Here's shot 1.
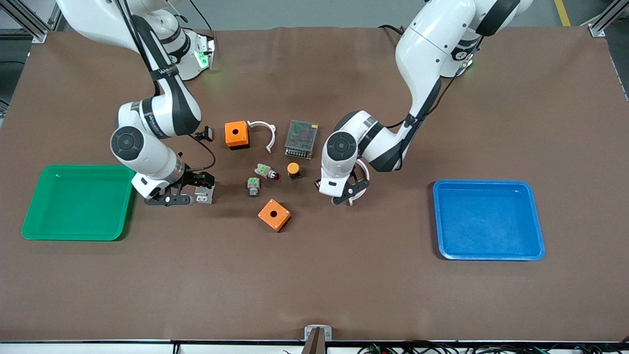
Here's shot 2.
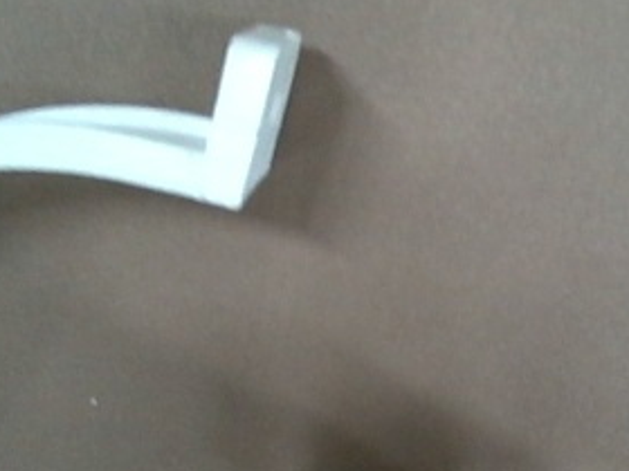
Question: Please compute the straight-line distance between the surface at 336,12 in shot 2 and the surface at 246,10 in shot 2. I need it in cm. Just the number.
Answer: 1.5

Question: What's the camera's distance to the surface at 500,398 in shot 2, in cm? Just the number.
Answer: 15.5

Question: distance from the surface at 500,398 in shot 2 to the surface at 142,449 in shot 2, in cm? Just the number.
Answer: 6.9

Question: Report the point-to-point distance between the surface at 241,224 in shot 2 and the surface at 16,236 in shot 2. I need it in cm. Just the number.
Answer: 4.1

